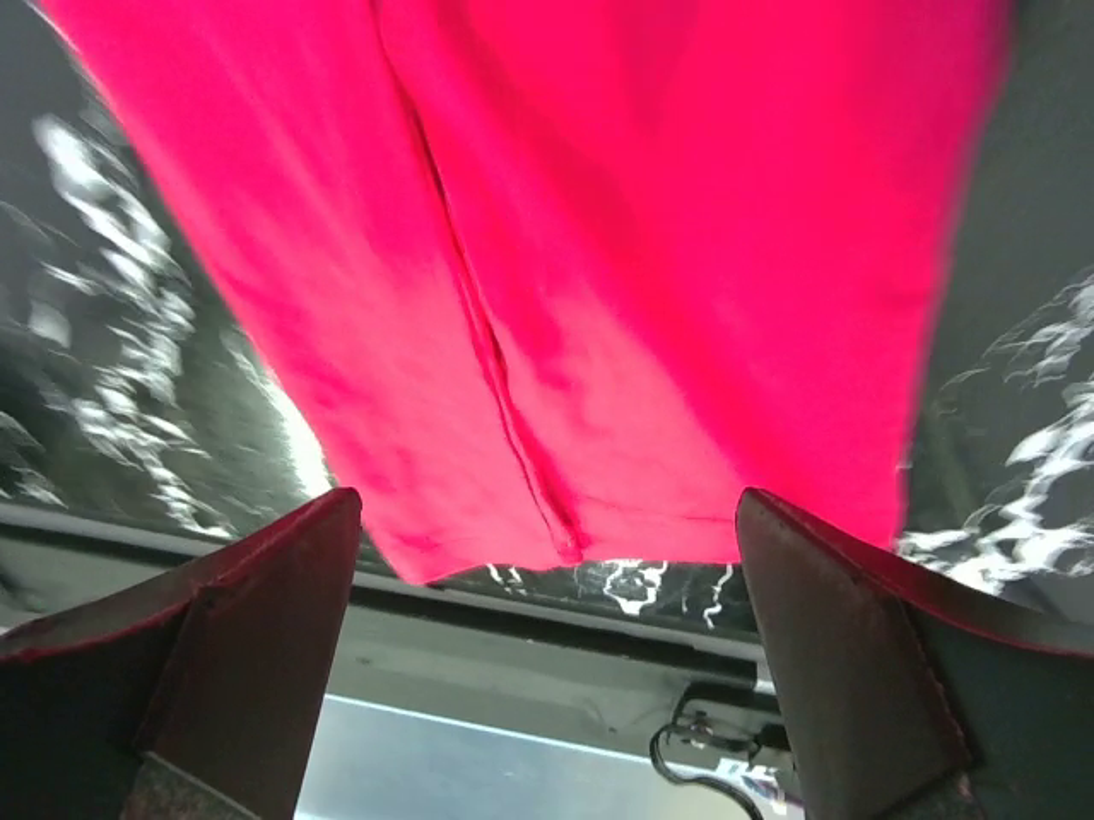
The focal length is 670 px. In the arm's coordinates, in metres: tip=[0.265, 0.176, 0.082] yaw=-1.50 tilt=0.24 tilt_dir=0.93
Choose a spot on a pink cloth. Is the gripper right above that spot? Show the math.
Pink cloth: pixel (583, 269)
Spot straight below the gripper: (590, 332)
Error right in the picture ~ -0.001 m
Error up in the picture ~ 0.022 m
Picture right, in the arm's axes = (cos(yaw), sin(yaw)) = (cos(-1.50), sin(-1.50)) = (0.071, -0.997)
Picture up, in the arm's axes = (-sin(yaw), cos(yaw)) = (0.997, 0.071)
Move = error right * picture right + error up * picture up = -0.001 * (0.071, -0.997) + 0.022 * (0.997, 0.071) = (0.022, 0.003) m
New position = tip + move = (0.265, 0.176) + (0.022, 0.003) = (0.287, 0.179) m
Distance to move = sqrt(0.022**2 + 0.003**2) = 0.022 m
Lined up (within 0.02 m)? 0.022 >= 0.02, so no
